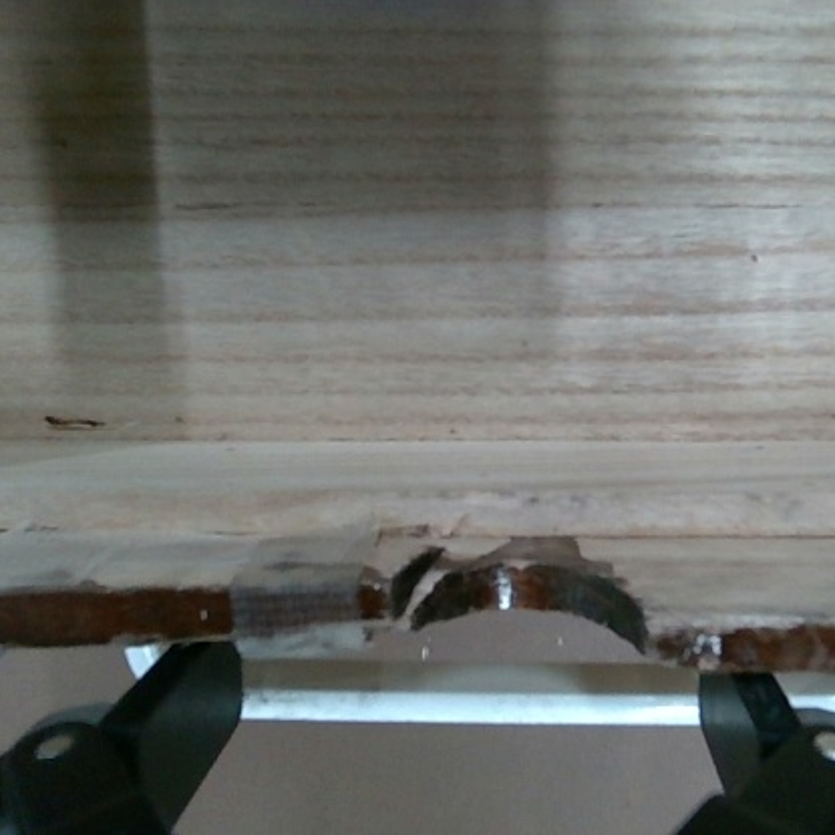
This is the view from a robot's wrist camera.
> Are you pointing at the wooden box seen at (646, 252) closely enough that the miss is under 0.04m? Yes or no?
No
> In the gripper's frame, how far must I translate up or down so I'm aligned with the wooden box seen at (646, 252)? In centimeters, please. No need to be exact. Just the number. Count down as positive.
-9
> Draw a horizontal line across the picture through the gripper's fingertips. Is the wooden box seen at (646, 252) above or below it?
Above
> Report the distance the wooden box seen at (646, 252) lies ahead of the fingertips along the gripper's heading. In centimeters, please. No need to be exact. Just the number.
3
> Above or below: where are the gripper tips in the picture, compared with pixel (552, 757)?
Above
